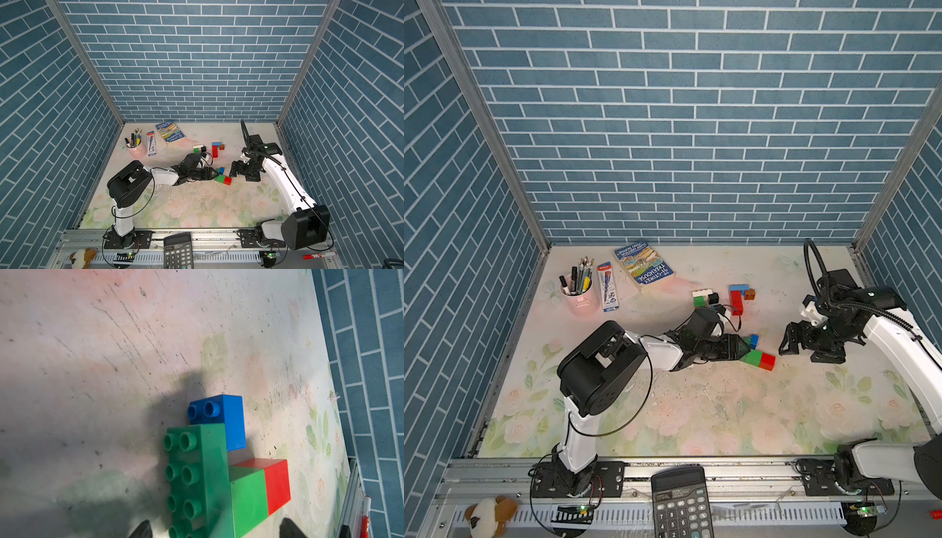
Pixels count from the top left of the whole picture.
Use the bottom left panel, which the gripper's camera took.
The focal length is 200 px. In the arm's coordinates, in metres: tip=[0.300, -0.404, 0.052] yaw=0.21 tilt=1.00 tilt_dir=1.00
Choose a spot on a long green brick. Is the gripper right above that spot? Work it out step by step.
Long green brick: pixel (199, 480)
Where the gripper would land: (212, 520)
Gap right in the image ≈ -0.005 m
Gap up in the image ≈ 0.018 m
Image right, in the arm's axes = (cos(yaw), sin(yaw)) = (cos(0.21), sin(0.21)) = (0.978, 0.208)
Image up, in the arm's axes = (-sin(yaw), cos(yaw)) = (-0.208, 0.978)
Move = gap right × image right + gap up × image up = -0.005 × (0.978, 0.208) + 0.018 × (-0.208, 0.978) = (-0.009, 0.017) m
Target = tip + move = (0.300, -0.404) + (-0.009, 0.017) = (0.291, -0.387) m
Length of the move = √((-0.009)² + 0.017²) = 0.019 m
Lined up (within 0.02 m)? 0.019 < 0.02, so yes
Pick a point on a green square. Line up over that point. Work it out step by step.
Green square: pixel (246, 496)
Where the gripper would land: (212, 520)
Gap right in the image ≈ 0.027 m
Gap up in the image ≈ 0.006 m
Image right, in the arm's axes = (cos(yaw), sin(yaw)) = (cos(0.21), sin(0.21)) = (0.978, 0.208)
Image up, in the arm's axes = (-sin(yaw), cos(yaw)) = (-0.208, 0.978)
Move = gap right × image right + gap up × image up = 0.027 × (0.978, 0.208) + 0.006 × (-0.208, 0.978) = (0.025, 0.011) m
Target = tip + move = (0.300, -0.404) + (0.025, 0.011) = (0.325, -0.393) m
Length of the move = √(0.025² + 0.011²) = 0.027 m
Already lined up (within 0.02 m)? 0.027 ≥ 0.02, so no
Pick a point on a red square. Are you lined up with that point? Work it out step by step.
Red square: pixel (277, 483)
Where the gripper would land: (212, 520)
Gap right in the image ≈ 0.067 m
Gap up in the image ≈ 0.007 m
Image right, in the arm's axes = (cos(yaw), sin(yaw)) = (cos(0.21), sin(0.21)) = (0.978, 0.208)
Image up, in the arm's axes = (-sin(yaw), cos(yaw)) = (-0.208, 0.978)
Move = gap right × image right + gap up × image up = 0.067 × (0.978, 0.208) + 0.007 × (-0.208, 0.978) = (0.064, 0.021) m
Target = tip + move = (0.300, -0.404) + (0.064, 0.021) = (0.364, -0.383) m
Length of the move = √(0.064² + 0.021²) = 0.067 m
Lined up (within 0.02 m)? 0.067 ≥ 0.02, so no
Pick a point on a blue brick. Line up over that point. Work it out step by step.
Blue brick: pixel (230, 419)
Where the gripper would land: (212, 520)
Gap right in the image ≈ 0.016 m
Gap up in the image ≈ 0.047 m
Image right, in the arm's axes = (cos(yaw), sin(yaw)) = (cos(0.21), sin(0.21)) = (0.978, 0.208)
Image up, in the arm's axes = (-sin(yaw), cos(yaw)) = (-0.208, 0.978)
Move = gap right × image right + gap up × image up = 0.016 × (0.978, 0.208) + 0.047 × (-0.208, 0.978) = (0.006, 0.049) m
Target = tip + move = (0.300, -0.404) + (0.006, 0.049) = (0.306, -0.355) m
Length of the move = √(0.006² + 0.049²) = 0.049 m
Already lined up (within 0.02 m)? 0.049 ≥ 0.02, so no
